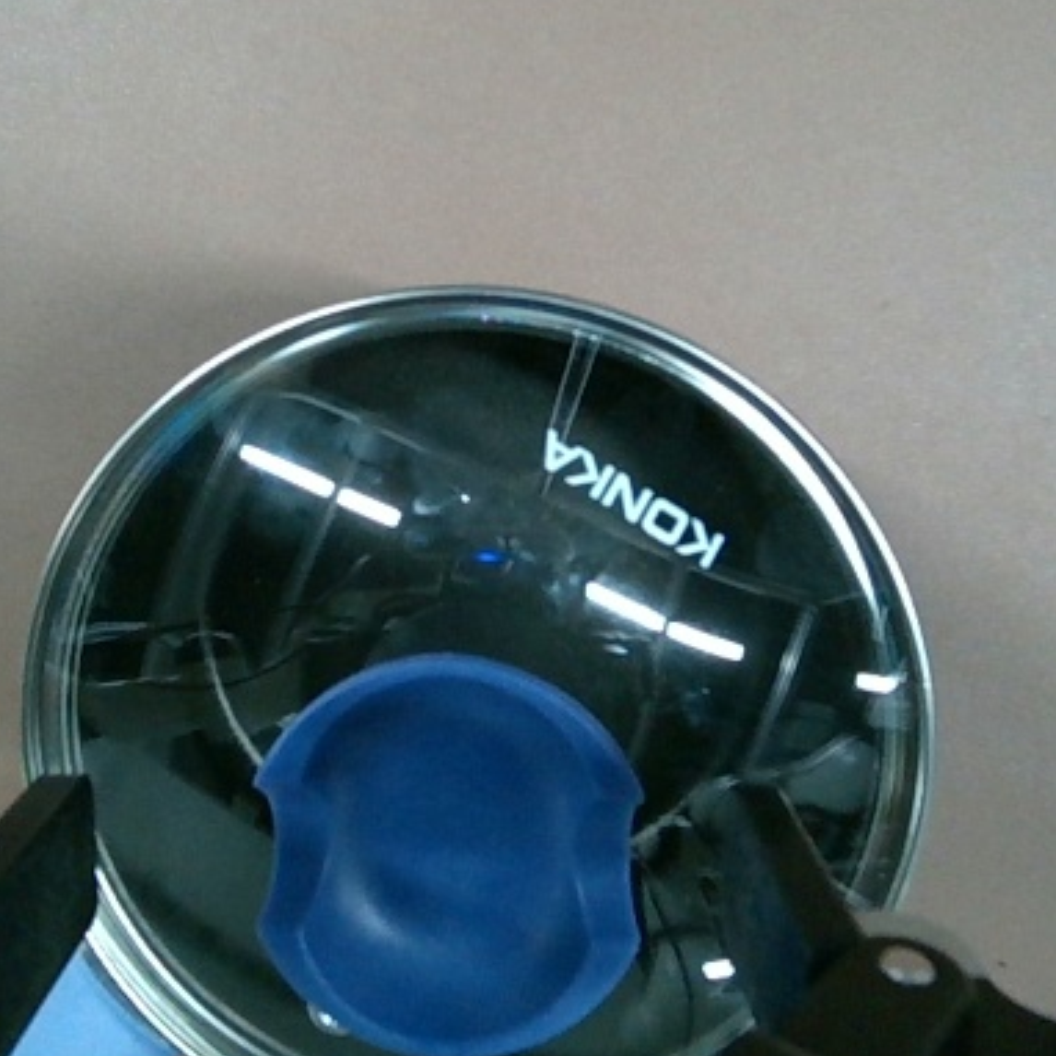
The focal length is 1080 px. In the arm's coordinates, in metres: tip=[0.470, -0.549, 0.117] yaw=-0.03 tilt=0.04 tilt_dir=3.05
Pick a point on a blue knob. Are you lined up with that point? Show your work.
Blue knob: pixel (451, 858)
Where the gripper would land: (411, 845)
Error right in the picture ≈ 0.006 m
Error up in the picture ≈ 0.000 m
Picture right, in the arm's axes = (cos(yaw), sin(yaw)) = (cos(-0.03), sin(-0.03)) = (1.000, -0.030)
Picture up, in the arm's axes = (-sin(yaw), cos(yaw)) = (0.030, 1.000)
Move = error right · picture right + error up · picture up = 0.006 · (1.000, -0.030) + 0.000 · (0.030, 1.000) = (0.006, 0.000) m
New position = tip + move = (0.470, -0.549) + (0.006, 0.000) = (0.476, -0.549) m
Length of the move = √(0.006² + 0.000²) = 0.006 m
Lined up (within 0.02 m)? 0.006 < 0.02, so yes
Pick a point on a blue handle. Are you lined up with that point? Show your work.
Blue handle: pixel (84, 1040)
Where the gripper would land: (411, 845)
Error right in the picture ≈ -0.074 m
Error up in the picture ≈ -0.064 m
Picture right, in the arm's axes = (cos(yaw), sin(yaw)) = (cos(-0.03), sin(-0.03)) = (1.000, -0.030)
Picture up, in the arm's axes = (-sin(yaw), cos(yaw)) = (0.030, 1.000)
Move = error right · picture right + error up · picture up = -0.074 · (1.000, -0.030) + (-0.064) · (0.030, 1.000) = (-0.076, -0.062) m
New position = tip + move = (0.470, -0.549) + (-0.076, -0.062) = (0.394, -0.611) m
Length of the move = √((-0.076)² + (-0.062)²) = 0.098 m
Lined up (within 0.02 m)? 0.098 ≥ 0.02, so no
